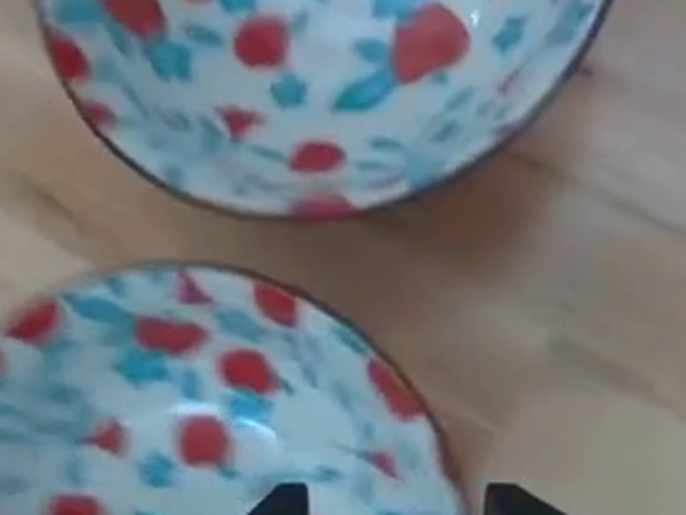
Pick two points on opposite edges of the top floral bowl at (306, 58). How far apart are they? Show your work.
Actual span: about 10.2 cm
Edges: (56, 67), (569, 67)
Apparent span = 569 - 56 = 513 px
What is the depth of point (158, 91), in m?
0.187
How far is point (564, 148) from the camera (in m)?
0.198
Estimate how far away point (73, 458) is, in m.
0.198
